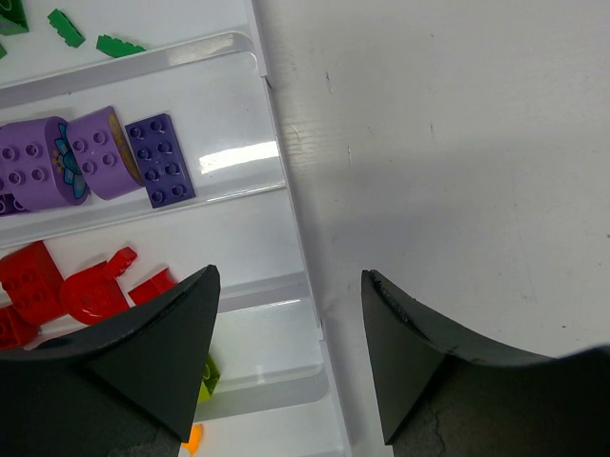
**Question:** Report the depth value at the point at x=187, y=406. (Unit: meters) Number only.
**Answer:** 0.113

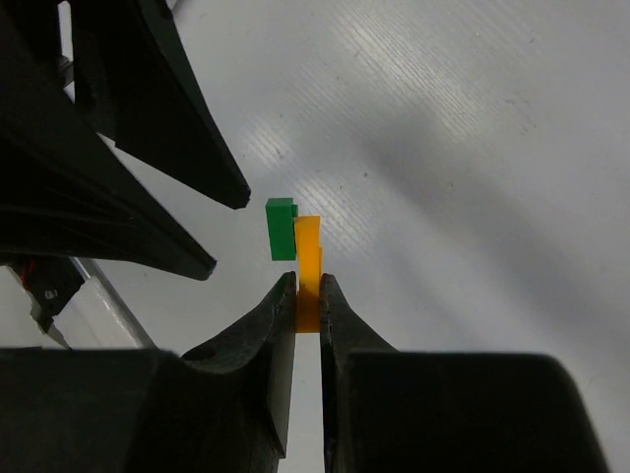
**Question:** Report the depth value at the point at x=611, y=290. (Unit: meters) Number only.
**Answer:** 0.248

